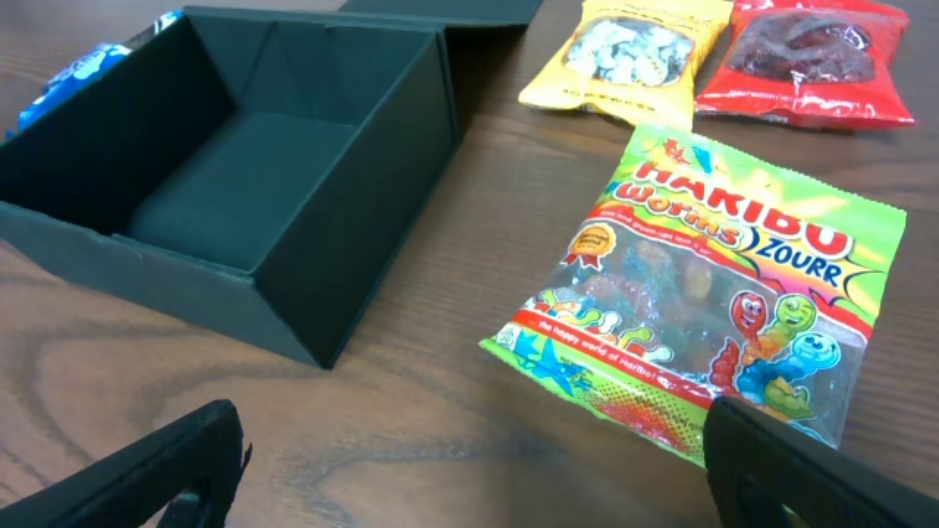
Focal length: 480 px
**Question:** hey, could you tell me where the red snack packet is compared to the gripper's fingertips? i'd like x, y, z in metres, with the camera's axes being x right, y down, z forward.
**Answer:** (0.204, -0.148, 0.190)

